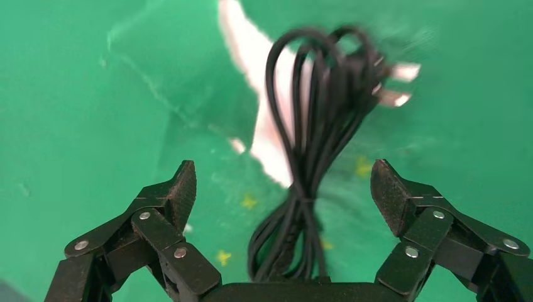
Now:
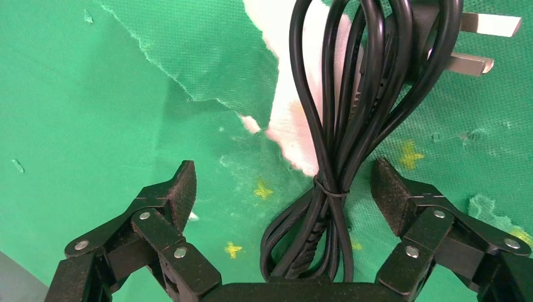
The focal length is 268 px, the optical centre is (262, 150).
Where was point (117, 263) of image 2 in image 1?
on the gripper
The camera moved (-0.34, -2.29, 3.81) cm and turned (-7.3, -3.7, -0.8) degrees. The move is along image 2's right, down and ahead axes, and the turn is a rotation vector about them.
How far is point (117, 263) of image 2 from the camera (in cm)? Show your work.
Same point in image 1: it moves with the camera, so can't triangulate
Depth by eye ≈ 9.8 cm
